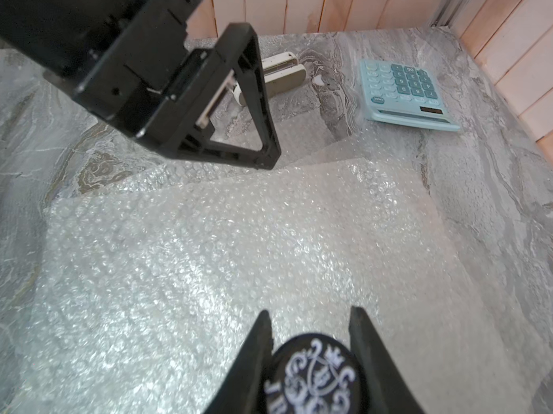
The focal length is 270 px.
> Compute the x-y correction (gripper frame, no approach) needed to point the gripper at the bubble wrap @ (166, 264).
left by 14.0 centimetres, then down by 9.6 centimetres
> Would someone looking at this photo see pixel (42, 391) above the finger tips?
no
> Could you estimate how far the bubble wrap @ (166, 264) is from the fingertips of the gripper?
21.0 centimetres
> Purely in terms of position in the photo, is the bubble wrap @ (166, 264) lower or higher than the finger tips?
higher
